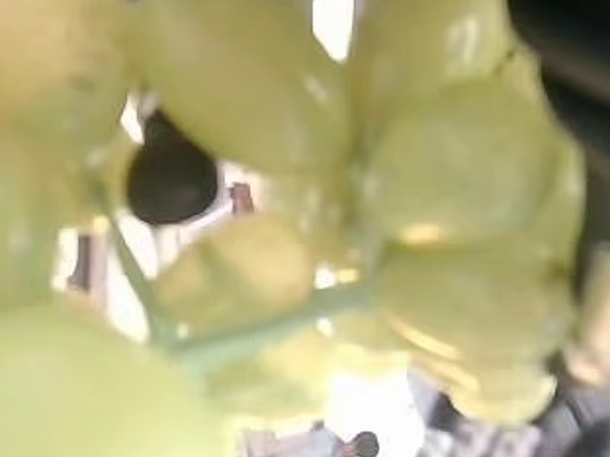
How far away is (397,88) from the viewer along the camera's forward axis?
8.4cm

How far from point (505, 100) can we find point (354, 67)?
2.1 centimetres

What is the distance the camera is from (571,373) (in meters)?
0.091

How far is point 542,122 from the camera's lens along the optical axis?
79 millimetres

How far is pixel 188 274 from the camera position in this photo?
0.093 metres

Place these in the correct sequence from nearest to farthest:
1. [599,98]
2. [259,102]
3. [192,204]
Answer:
[599,98]
[259,102]
[192,204]

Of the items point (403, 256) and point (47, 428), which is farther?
point (403, 256)

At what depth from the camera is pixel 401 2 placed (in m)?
0.081

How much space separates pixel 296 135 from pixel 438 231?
23mm

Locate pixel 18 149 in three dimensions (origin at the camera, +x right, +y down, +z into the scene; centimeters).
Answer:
(-3.4, -0.9, 7.6)

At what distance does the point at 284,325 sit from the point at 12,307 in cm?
3.7

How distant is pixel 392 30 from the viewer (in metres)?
0.083

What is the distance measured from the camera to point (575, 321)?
84mm

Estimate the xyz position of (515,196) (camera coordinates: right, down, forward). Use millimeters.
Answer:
(28, -4, 80)

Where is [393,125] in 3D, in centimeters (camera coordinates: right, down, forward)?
(1.2, -1.4, 8.3)

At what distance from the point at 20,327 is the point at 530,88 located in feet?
0.221

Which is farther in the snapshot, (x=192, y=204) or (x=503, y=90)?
(x=192, y=204)

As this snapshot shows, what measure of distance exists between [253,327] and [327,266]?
0.57 inches

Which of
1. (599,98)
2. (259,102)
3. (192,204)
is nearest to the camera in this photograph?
(599,98)

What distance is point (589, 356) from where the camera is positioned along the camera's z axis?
0.086 metres

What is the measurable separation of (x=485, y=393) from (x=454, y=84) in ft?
0.162

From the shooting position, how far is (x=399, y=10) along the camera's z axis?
0.268 feet
